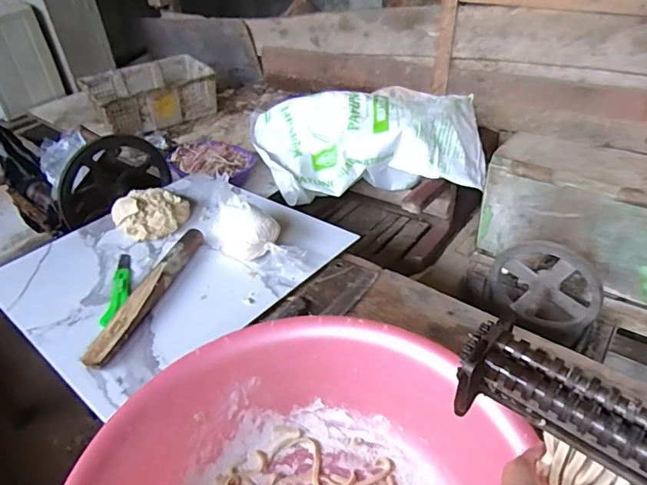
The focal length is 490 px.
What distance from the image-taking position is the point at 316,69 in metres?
2.03

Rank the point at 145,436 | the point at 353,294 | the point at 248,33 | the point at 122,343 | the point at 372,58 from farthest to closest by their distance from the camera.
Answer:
the point at 248,33
the point at 372,58
the point at 353,294
the point at 122,343
the point at 145,436

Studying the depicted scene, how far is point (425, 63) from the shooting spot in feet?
5.77

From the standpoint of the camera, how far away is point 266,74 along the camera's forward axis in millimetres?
2211

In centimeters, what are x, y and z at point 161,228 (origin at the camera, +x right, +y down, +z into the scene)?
(-30.8, -2.7, 92.4)

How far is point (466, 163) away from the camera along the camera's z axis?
4.415 ft

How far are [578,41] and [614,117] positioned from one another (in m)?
0.27

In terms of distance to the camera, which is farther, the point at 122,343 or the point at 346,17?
the point at 346,17

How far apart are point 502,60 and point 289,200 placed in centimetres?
89.2

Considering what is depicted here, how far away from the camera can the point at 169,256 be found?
818 millimetres

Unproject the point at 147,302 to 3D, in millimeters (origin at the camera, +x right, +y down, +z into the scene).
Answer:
(-271, 93, 745)

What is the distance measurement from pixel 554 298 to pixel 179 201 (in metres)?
0.75

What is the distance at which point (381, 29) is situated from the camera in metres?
1.79

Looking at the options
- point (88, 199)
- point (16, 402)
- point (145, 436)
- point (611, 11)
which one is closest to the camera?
point (145, 436)

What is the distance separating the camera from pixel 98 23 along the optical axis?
85.77 inches

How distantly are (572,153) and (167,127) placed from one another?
4.837 feet

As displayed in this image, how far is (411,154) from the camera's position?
1329mm

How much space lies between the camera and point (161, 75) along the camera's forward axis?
2.08 meters

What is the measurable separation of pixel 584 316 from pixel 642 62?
94.8 cm

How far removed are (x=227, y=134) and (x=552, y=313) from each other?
4.259 ft

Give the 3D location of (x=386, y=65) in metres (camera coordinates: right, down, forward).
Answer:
(0.239, -0.676, 1.851)

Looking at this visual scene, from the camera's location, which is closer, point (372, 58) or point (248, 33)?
point (372, 58)

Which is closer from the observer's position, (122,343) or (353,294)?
(122,343)
